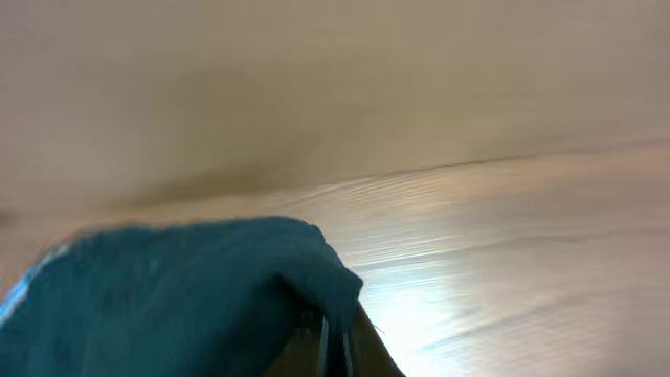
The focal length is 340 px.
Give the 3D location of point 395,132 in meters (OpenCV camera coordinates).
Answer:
(0.089, -0.088, 0.521)

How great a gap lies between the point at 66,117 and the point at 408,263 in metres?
0.506

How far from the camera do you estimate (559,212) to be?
58.9 cm

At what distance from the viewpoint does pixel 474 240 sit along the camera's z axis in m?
0.567

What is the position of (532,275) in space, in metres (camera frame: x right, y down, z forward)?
(0.310, 0.137, 0.535)

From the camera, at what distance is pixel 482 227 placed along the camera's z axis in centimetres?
57.7

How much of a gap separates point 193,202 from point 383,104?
15.02 inches

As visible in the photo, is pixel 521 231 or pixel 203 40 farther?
pixel 521 231

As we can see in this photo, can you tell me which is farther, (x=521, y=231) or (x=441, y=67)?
(x=521, y=231)

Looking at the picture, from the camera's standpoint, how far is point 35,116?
15.46 inches

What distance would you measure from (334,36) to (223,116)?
17.9 centimetres

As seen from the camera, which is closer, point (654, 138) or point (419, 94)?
point (419, 94)

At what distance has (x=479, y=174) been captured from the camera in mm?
630

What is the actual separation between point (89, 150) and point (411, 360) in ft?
1.751

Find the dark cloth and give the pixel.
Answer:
[179, 298]

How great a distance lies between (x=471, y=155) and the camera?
2.021ft

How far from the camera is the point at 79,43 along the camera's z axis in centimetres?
32.0

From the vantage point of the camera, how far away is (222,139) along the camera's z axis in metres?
0.478
